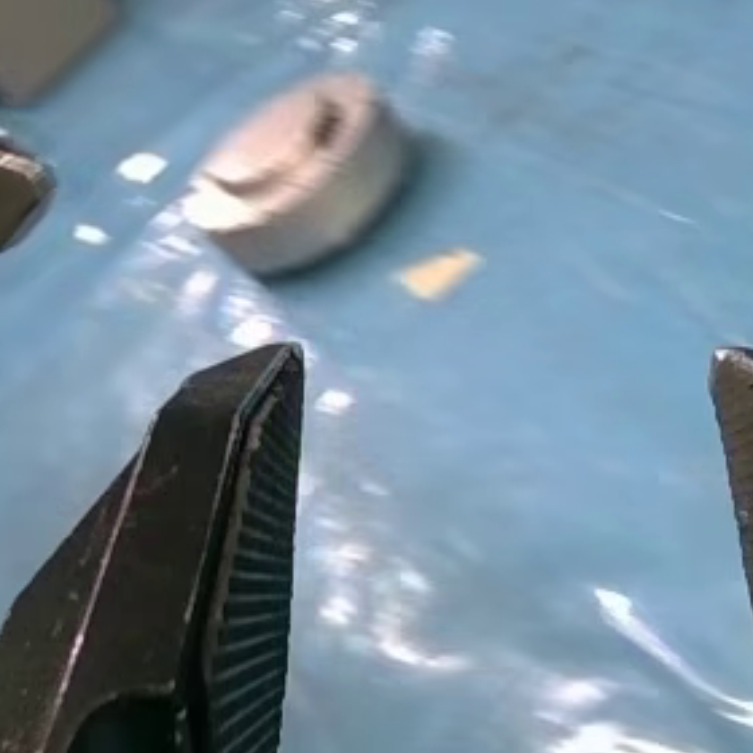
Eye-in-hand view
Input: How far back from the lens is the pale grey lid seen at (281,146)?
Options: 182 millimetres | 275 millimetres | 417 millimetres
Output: 417 millimetres
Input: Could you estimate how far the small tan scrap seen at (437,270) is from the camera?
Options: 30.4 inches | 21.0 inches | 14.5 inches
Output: 14.5 inches
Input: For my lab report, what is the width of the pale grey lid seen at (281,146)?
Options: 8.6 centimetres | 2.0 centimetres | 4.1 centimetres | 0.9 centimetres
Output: 8.6 centimetres
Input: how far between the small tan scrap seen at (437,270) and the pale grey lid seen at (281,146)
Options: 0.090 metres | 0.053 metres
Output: 0.090 metres
